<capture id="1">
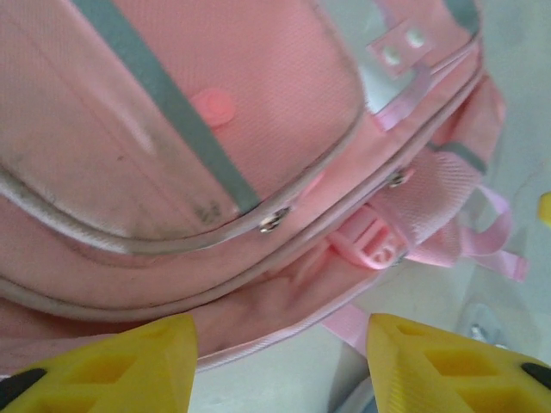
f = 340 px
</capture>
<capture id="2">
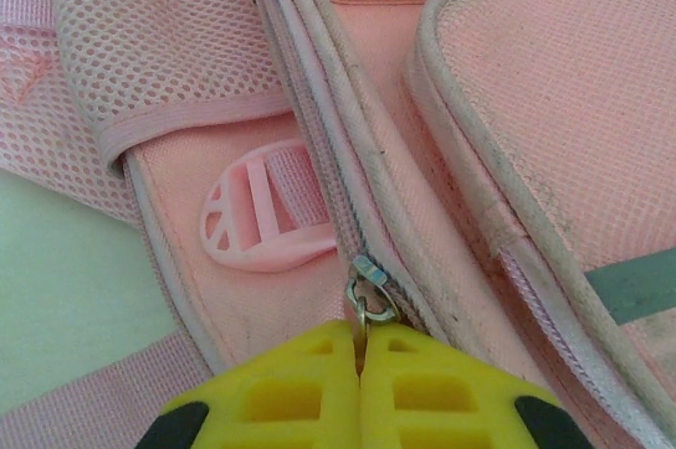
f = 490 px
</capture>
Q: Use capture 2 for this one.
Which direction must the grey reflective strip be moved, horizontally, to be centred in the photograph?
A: Left
